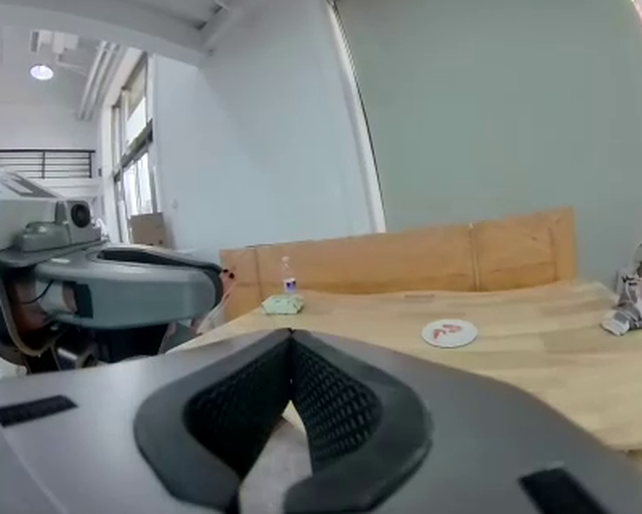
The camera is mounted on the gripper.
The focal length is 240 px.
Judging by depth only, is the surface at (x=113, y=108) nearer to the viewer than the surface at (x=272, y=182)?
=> No.
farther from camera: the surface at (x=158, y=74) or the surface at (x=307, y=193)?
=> The surface at (x=158, y=74).
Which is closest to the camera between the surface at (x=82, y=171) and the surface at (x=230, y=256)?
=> The surface at (x=230, y=256).
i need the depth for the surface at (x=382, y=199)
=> 1.3 meters.
